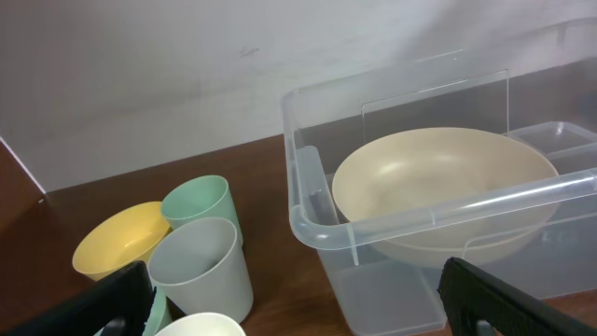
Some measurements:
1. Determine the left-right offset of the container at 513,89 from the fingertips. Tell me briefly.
Looks like 28.0 cm to the right.
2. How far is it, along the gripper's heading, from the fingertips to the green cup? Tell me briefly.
It's 23.7 cm.
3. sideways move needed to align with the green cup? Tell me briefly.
Probably 11.9 cm to the left.
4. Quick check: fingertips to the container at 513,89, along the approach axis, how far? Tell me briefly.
32.8 cm in the pointing direction.
